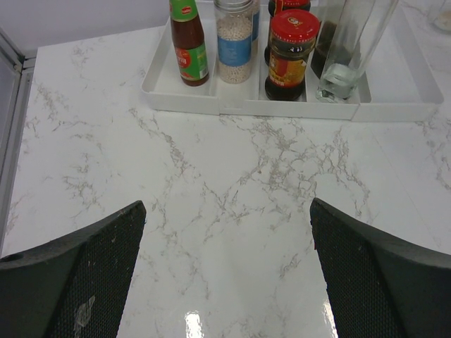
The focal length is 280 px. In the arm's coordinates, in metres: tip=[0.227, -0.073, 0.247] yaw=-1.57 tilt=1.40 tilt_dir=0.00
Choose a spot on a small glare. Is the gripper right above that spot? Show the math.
Small glare: at (192, 318)
Spot straight below the gripper: (236, 276)
Gap right in the picture: about -0.055 m
Gap up in the picture: about -0.049 m
Picture right, in the arm's axes = (cos(yaw), sin(yaw)) = (cos(-1.57), sin(-1.57)) = (0.001, -1.000)
Picture up, in the arm's axes = (-sin(yaw), cos(yaw)) = (1.000, 0.001)
Move = gap right * picture right + gap up * picture up = -0.055 * (0.001, -1.000) + (-0.049) * (1.000, 0.001) = (-0.049, 0.055) m
Target = tip + move = (0.227, -0.073) + (-0.049, 0.055) = (0.178, -0.018) m
Distance to move = sqrt((-0.049)^2 + 0.055^2) = 0.074 m
Lined up (within 0.02 m)? 0.074 >= 0.02, so no
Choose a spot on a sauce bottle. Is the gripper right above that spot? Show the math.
Sauce bottle: at (188, 39)
Spot straight below the gripper: (236, 276)
Gap right in the picture: about -0.066 m
Gap up in the picture: about 0.333 m
Picture right, in the arm's axes = (cos(yaw), sin(yaw)) = (cos(-1.57), sin(-1.57)) = (0.001, -1.000)
Picture up, in the arm's axes = (-sin(yaw), cos(yaw)) = (1.000, 0.001)
Move = gap right * picture right + gap up * picture up = -0.066 * (0.001, -1.000) + 0.333 * (1.000, 0.001) = (0.333, 0.066) m
Target = tip + move = (0.227, -0.073) + (0.333, 0.066) = (0.560, -0.007) m
Distance to move = sqrt(0.333^2 + 0.066^2) = 0.339 m
Lined up (within 0.02 m)? 0.339 >= 0.02, so no
